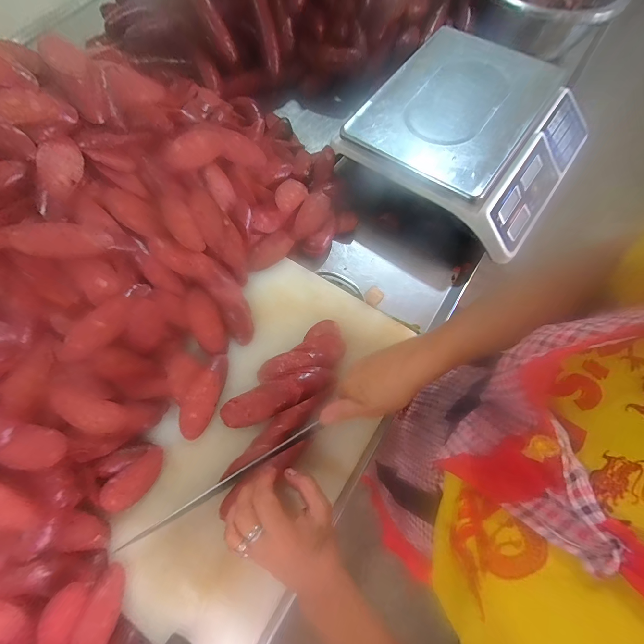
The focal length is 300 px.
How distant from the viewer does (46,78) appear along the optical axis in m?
0.33

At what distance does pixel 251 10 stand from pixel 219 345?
621mm

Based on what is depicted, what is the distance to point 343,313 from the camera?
1.381 feet

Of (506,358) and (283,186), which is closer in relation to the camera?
(506,358)

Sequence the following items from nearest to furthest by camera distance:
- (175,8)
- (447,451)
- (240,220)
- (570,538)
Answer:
(570,538), (447,451), (240,220), (175,8)

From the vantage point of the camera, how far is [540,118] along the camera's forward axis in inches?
19.40

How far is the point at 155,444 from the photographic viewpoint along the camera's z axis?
371 millimetres

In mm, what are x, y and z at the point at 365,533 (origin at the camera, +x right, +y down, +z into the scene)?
(152, 731, 1038)

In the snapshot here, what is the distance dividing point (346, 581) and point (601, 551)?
0.24 m

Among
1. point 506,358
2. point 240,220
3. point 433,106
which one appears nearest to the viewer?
point 506,358

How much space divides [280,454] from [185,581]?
0.561 feet

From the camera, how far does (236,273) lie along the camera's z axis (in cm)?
42.4

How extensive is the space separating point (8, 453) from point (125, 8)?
0.79 m

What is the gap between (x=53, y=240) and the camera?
0.31 metres

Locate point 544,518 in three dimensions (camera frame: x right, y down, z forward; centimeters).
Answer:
(12.6, 11.1, 17.0)

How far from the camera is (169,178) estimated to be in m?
0.38

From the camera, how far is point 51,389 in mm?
314

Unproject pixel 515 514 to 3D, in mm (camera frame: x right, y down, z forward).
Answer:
(117, 116, 181)

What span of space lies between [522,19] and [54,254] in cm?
91.7

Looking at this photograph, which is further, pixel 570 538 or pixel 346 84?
pixel 346 84

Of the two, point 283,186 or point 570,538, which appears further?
point 283,186

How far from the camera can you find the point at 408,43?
21.99 inches

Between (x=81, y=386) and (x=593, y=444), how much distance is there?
0.45 metres
